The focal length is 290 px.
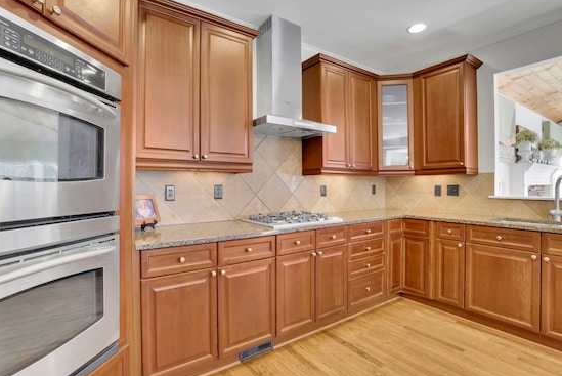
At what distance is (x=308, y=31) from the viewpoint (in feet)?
9.05

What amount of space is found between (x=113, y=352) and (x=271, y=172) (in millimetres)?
1907

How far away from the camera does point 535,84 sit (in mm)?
3113

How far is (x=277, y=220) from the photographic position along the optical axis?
236 cm

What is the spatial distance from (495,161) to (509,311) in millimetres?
1400

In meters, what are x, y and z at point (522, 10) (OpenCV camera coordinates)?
(2.01, -1.48, 2.46)

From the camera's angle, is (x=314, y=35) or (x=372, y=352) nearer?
(x=372, y=352)

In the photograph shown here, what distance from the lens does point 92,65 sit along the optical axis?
111cm

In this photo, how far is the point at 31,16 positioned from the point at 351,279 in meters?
2.61

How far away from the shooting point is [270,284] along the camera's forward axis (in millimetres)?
2075

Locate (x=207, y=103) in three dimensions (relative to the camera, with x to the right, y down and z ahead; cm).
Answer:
(-53, -60, 206)

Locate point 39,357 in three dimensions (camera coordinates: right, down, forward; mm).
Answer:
(-788, 551, 929)

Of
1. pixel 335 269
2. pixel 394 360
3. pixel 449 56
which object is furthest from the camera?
pixel 449 56

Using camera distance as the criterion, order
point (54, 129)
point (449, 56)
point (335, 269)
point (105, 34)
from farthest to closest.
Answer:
point (449, 56), point (335, 269), point (105, 34), point (54, 129)

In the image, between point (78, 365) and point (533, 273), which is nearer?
point (78, 365)

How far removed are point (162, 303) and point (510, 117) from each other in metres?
3.83

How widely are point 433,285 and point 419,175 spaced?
3.84 feet

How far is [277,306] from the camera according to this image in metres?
2.12

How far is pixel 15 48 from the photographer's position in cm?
85

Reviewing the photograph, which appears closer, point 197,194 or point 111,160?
point 111,160

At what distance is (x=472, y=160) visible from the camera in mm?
2947

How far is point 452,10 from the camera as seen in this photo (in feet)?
8.04

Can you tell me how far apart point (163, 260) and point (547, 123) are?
15.3 ft
